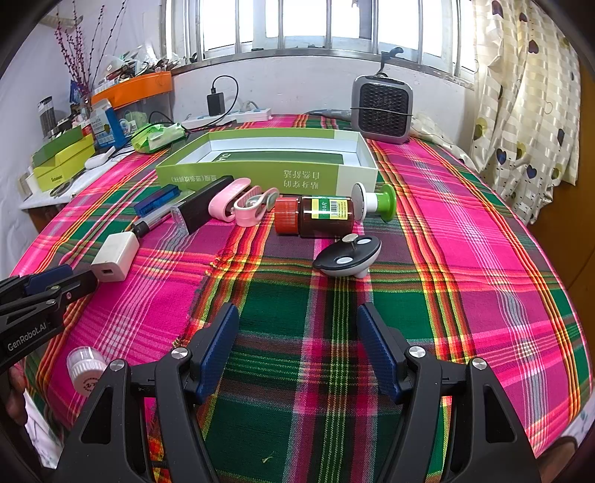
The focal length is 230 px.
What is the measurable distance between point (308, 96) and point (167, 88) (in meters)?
0.465

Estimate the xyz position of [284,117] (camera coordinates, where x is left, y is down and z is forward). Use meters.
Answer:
(0.033, -0.366, 0.559)

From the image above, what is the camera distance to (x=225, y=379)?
95 millimetres

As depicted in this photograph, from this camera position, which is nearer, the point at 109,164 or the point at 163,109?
the point at 109,164

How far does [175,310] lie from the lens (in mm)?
124

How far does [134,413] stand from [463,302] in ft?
0.608

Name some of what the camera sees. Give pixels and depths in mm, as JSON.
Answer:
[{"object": "open green cardboard box", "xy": [268, 178], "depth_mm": 211}]

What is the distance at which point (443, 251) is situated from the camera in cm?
16.0

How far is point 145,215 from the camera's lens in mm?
190

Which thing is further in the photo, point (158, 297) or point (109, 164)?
point (109, 164)

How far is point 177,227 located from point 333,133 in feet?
0.810

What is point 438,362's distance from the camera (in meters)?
0.063

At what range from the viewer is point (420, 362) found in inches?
2.55

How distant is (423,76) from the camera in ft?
1.478

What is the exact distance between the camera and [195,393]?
2.32 inches

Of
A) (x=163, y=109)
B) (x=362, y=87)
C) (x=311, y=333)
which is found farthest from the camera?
(x=163, y=109)

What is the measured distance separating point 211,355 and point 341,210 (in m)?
0.120

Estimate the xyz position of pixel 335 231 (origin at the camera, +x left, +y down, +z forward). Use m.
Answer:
(-0.028, -0.012, 0.158)
